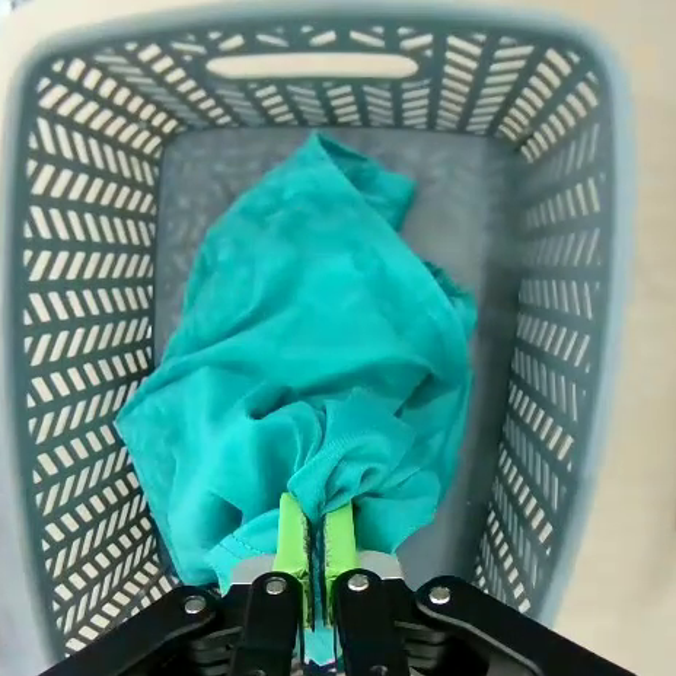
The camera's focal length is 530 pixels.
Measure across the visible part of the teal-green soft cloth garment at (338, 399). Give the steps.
True size ≈ 14.5 cm
Edge pixels: (181, 323), (456, 457)
Apparent size = √((456 − 181)² + (457 − 323)²) = 306 px
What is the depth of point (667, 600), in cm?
26.4
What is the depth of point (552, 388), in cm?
19.0
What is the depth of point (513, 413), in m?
0.251
